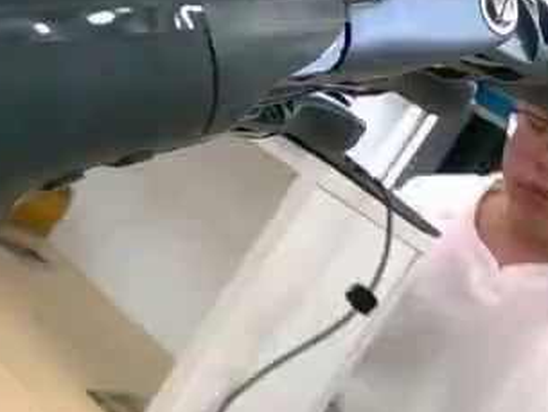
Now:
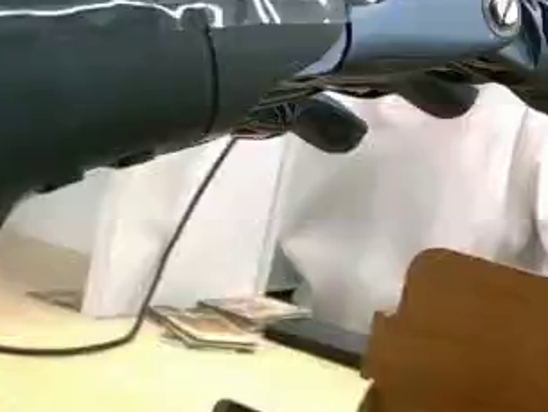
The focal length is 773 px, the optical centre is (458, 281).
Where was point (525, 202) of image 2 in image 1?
out of view
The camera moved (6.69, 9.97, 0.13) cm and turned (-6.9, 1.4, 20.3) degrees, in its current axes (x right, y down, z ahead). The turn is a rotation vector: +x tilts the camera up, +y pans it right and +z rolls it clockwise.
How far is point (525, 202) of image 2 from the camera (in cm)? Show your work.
Same point in image 1: out of view, so can't triangulate
Estimated depth ≈ 84.6 cm
